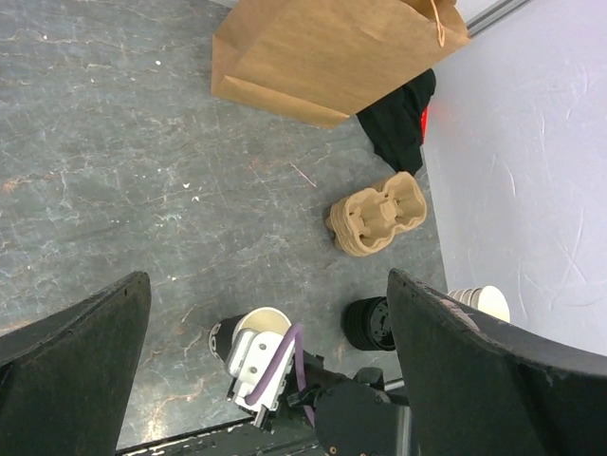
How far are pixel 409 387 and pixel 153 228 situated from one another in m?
0.51

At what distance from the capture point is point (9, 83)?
498 millimetres

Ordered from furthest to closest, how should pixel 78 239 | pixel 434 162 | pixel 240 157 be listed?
pixel 434 162 → pixel 240 157 → pixel 78 239

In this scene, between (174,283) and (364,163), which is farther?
(364,163)

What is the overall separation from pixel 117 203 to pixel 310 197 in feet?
1.13

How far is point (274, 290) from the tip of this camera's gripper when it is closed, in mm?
530

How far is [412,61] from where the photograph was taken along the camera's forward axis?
0.62 m

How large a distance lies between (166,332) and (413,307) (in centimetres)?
49.8

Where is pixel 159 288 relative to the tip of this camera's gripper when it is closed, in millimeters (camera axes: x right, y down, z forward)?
(-188, 65, 411)

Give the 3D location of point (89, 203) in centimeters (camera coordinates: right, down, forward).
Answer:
(-28.7, -3.2, 52.7)

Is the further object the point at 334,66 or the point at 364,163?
the point at 364,163

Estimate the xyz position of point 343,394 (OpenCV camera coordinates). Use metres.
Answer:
(0.029, 0.124, 0.307)

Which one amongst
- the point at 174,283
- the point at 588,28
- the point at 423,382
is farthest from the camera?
the point at 588,28

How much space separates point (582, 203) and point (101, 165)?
0.82 m

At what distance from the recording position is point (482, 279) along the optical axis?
3.042 ft

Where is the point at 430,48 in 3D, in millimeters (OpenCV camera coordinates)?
(178, -253, 593)

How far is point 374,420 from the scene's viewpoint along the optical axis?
29.1 cm

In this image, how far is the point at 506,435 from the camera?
3.01 inches

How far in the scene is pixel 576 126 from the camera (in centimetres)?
79.4

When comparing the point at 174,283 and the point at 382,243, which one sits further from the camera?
the point at 382,243

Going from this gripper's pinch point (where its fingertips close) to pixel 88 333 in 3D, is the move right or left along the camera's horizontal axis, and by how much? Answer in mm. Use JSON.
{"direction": "left", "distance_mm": 38}

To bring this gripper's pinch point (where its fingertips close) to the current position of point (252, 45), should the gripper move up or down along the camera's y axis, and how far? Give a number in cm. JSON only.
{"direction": "up", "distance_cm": 27.7}

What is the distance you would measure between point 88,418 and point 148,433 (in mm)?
493

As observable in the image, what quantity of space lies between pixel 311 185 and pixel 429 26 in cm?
32.4

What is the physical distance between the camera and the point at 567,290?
31.41 inches

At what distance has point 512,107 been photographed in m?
0.89

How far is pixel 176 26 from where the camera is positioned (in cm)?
66.6
